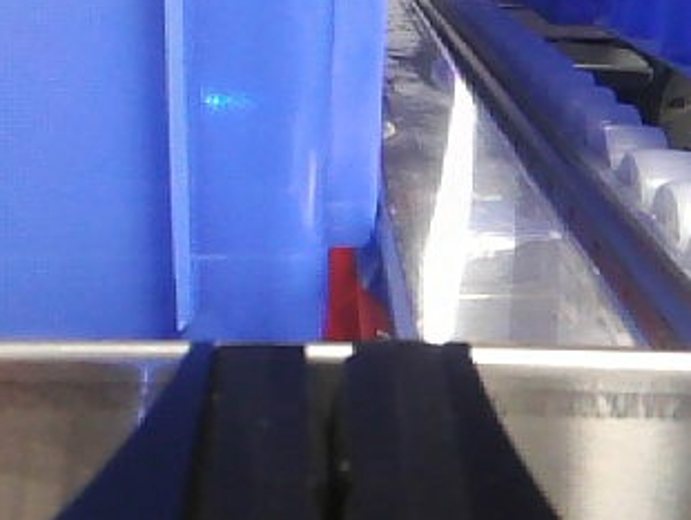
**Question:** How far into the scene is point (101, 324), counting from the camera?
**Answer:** 220 millimeters

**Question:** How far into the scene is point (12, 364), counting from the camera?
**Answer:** 172 millimeters

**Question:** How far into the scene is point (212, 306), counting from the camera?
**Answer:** 224 millimeters

